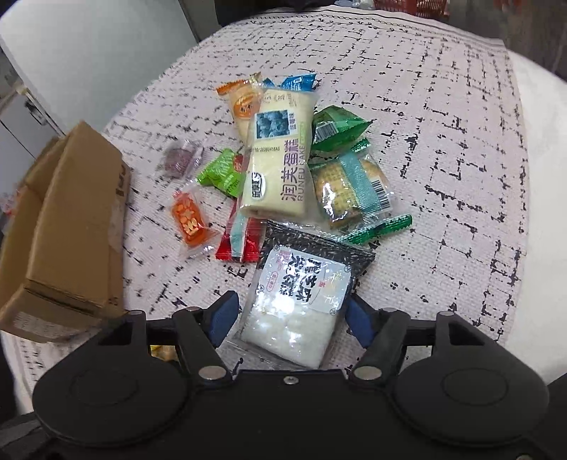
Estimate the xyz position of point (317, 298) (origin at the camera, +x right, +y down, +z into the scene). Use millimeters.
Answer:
(13, 33, 131)

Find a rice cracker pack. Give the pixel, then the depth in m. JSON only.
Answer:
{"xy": [301, 301], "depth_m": 0.131}

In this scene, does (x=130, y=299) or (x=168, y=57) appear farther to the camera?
(x=168, y=57)

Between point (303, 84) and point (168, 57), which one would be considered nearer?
point (303, 84)

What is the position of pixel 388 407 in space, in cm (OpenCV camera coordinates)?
(2.1, 3.7, 4.4)

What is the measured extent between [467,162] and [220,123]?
0.258 m

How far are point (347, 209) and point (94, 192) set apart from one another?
22.7 centimetres

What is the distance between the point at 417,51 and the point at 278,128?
0.273m

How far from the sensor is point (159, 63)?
112.6 centimetres

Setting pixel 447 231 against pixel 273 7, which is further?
pixel 273 7

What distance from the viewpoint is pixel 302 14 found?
0.403 m

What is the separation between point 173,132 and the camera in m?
0.300

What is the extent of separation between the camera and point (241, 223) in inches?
7.18

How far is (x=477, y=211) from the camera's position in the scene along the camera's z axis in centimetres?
16.0

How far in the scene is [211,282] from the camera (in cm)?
18.6

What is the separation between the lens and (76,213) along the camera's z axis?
0.558ft

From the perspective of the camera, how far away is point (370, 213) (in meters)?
0.162

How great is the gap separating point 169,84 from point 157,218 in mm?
300
